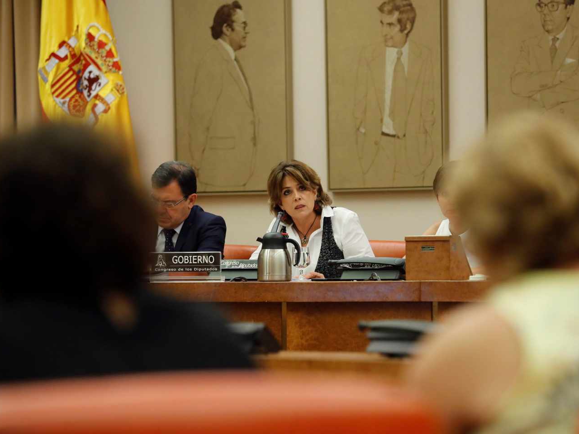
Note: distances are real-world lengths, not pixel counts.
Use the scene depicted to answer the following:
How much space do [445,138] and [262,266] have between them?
12.7ft

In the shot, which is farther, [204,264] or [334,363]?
[204,264]

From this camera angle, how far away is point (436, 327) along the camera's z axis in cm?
294

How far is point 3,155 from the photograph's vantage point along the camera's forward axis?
193 cm

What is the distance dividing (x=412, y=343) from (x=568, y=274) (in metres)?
1.05

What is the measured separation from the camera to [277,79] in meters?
10.3

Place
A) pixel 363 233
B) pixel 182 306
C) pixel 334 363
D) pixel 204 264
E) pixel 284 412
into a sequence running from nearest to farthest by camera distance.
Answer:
pixel 284 412, pixel 182 306, pixel 334 363, pixel 204 264, pixel 363 233

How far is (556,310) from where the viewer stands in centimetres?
195

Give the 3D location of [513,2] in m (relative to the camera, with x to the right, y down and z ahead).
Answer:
(1.45, -1.40, 9.76)

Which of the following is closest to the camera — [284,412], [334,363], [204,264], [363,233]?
[284,412]

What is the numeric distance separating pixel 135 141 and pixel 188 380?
1594mm

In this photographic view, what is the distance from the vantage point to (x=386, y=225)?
10155 millimetres

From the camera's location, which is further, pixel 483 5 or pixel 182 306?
pixel 483 5

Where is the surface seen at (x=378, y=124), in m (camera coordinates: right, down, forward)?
(0.60, -0.62, 10.05)

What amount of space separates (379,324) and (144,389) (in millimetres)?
1831

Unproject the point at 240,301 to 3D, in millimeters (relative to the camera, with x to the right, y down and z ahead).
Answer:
(-199, 343, 6075)

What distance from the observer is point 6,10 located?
1049 cm

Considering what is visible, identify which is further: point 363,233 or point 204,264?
point 363,233

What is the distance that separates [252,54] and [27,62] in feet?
5.17

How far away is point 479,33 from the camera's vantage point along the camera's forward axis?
9.95 m

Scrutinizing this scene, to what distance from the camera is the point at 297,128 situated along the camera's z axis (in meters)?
10.4

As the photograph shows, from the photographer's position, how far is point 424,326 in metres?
3.09

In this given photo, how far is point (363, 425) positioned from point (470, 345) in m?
0.46
